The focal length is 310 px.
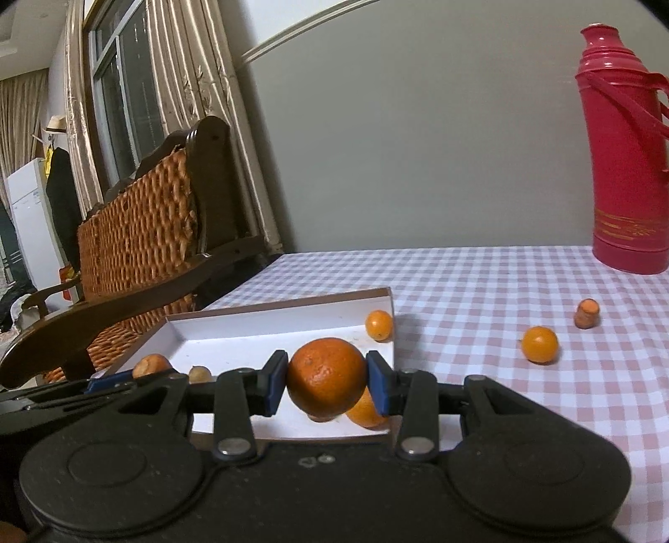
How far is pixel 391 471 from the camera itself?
0.165 feet

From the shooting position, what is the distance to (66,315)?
1.203 ft

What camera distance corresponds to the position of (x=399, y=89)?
1.661 ft

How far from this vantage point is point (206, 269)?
622 millimetres

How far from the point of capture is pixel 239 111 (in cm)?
67.3

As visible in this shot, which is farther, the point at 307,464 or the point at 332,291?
the point at 332,291

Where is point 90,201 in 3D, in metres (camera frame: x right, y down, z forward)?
(-1.475, -0.509, 1.483)

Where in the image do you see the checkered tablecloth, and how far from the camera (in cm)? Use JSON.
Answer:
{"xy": [481, 284], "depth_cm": 39.0}

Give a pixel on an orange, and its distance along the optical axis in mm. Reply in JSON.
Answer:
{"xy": [326, 378], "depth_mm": 120}

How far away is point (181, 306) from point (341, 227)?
443 millimetres

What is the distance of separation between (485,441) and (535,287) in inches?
14.79

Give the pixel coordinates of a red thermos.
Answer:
(627, 159)

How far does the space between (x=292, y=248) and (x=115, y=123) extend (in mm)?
1760

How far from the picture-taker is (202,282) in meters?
0.612

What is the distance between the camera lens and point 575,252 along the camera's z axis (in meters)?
0.393

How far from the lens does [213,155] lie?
0.685 meters

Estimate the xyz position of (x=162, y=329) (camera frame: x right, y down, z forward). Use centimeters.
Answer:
(-24.0, 6.8, 40.9)

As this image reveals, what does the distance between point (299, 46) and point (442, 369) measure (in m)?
0.712

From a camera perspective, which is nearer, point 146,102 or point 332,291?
point 332,291

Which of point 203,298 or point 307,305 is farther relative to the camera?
point 203,298
